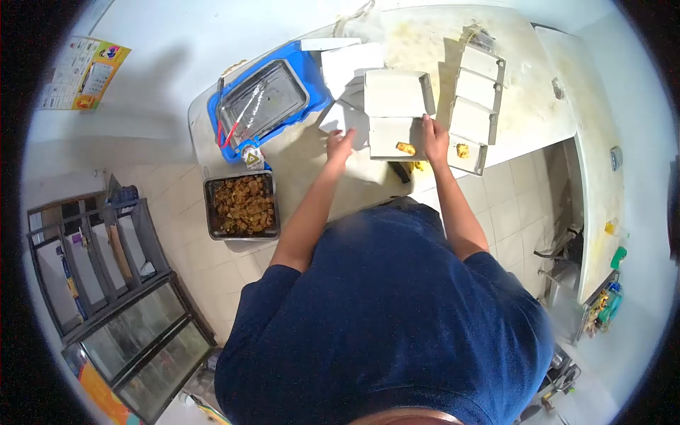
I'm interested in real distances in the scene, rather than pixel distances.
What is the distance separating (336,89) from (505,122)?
63.3 centimetres

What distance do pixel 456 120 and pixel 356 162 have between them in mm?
377

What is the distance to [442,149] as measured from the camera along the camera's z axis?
49.3cm

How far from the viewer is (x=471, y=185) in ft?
4.603

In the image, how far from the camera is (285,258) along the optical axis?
0.389 metres

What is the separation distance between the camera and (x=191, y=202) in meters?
1.399

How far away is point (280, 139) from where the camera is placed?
2.344 feet

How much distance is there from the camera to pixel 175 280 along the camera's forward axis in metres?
1.590

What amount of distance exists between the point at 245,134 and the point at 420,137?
0.633 metres

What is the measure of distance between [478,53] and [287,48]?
0.697m

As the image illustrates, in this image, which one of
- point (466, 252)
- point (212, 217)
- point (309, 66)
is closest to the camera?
point (466, 252)

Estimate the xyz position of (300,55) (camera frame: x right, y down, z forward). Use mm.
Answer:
(-186, -556, 613)

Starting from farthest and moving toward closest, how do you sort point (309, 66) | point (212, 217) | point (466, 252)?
point (212, 217) → point (309, 66) → point (466, 252)

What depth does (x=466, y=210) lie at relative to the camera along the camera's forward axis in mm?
451

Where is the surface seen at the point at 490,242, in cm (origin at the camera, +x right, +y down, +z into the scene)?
(106.4, 23.3, 142.6)

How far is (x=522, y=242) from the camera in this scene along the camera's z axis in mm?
1359

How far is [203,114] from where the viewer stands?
2.228ft

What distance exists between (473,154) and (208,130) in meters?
1.028

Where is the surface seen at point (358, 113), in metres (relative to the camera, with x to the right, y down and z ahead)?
(0.017, -0.312, 0.641)

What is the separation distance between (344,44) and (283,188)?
545 millimetres

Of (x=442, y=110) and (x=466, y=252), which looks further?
(x=442, y=110)

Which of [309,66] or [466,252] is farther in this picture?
[309,66]
